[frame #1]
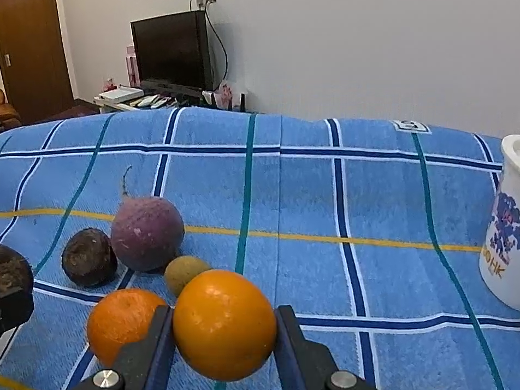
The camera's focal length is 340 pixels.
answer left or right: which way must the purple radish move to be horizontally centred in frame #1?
right
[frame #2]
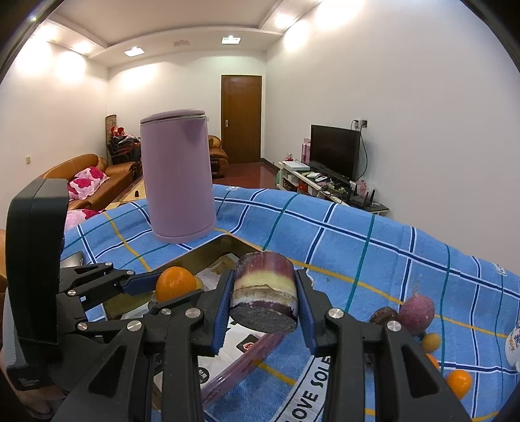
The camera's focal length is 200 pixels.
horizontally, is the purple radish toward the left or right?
right
